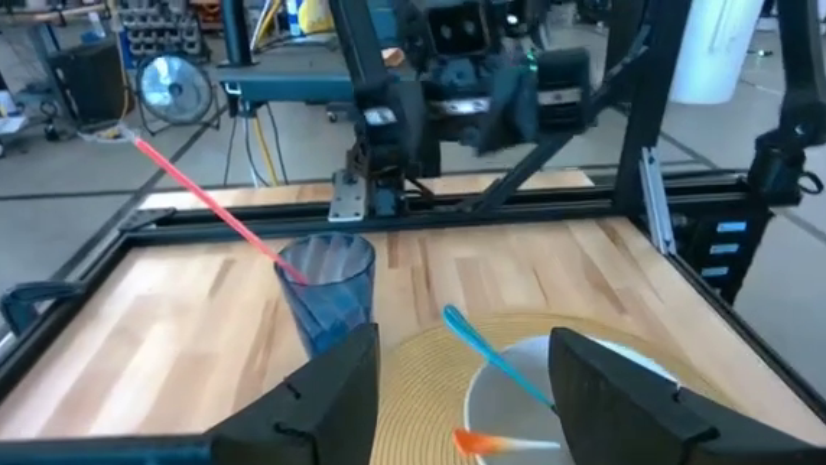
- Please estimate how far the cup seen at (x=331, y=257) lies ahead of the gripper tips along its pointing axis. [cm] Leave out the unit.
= 33.0
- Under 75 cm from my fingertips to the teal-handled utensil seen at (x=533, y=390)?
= Yes.
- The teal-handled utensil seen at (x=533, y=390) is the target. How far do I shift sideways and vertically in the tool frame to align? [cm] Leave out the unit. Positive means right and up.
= 7.8, -17.7
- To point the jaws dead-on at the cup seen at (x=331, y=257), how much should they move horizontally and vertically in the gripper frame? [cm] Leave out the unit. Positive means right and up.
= -10.4, -9.3
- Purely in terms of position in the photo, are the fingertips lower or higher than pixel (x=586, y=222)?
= Lower.
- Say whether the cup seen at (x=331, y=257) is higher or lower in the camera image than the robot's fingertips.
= Higher.
